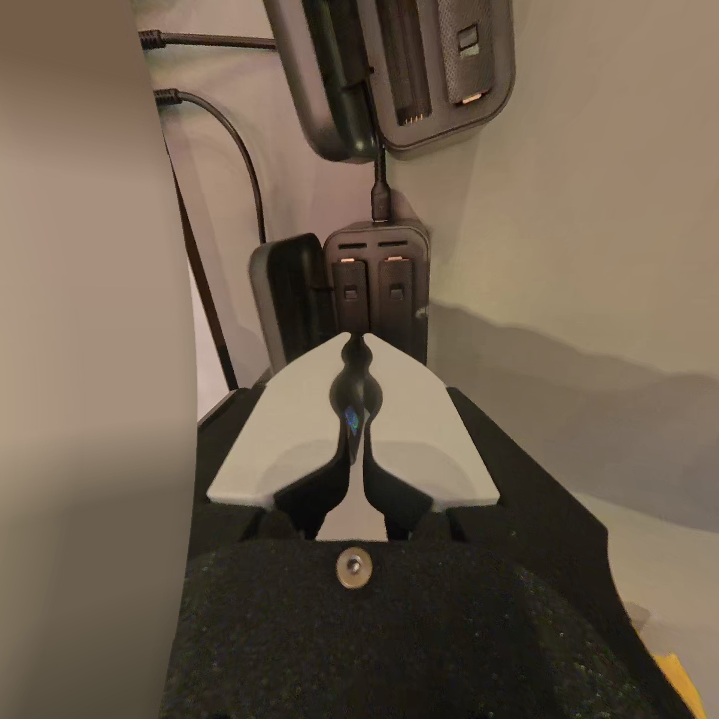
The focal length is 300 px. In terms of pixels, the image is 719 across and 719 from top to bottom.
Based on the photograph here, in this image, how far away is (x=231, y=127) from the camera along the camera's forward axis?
0.145 meters

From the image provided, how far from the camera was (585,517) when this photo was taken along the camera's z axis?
0.207 feet

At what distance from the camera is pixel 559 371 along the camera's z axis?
0.197 meters

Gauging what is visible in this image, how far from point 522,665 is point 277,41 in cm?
13.2

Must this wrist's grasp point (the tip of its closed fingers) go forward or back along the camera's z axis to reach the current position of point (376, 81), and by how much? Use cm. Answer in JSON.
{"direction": "back", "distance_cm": 3.9}

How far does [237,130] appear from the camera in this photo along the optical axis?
0.160m

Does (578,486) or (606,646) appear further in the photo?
(578,486)

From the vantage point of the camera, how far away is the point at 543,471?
0.070m

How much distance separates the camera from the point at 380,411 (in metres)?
0.086

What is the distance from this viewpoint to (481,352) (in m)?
0.199

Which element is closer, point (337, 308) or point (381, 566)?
point (381, 566)

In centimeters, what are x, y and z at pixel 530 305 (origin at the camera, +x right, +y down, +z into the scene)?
(10.2, -3.2, 18.0)

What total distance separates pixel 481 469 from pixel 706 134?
188 millimetres

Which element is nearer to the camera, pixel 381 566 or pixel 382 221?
pixel 381 566

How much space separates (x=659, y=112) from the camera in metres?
0.132

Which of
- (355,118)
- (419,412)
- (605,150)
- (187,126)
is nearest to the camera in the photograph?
(419,412)

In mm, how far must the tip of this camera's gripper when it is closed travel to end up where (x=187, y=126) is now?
149

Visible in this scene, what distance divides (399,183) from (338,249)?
0.199ft

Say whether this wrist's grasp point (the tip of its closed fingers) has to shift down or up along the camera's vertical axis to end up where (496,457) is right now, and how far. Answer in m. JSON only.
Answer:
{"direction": "down", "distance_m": 0.033}

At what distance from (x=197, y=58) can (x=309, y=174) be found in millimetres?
72

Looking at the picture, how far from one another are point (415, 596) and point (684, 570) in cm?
38.2

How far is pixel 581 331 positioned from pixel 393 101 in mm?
162

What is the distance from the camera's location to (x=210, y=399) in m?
0.251

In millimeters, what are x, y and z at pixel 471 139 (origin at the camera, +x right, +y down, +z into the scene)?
(55, -107, 147)

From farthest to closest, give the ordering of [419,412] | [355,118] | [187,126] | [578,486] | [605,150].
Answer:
[578,486], [187,126], [605,150], [355,118], [419,412]

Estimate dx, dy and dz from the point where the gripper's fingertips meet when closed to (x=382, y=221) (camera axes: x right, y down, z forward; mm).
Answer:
(13, -64, 16)

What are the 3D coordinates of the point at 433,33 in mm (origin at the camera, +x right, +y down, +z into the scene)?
(23, -102, 94)
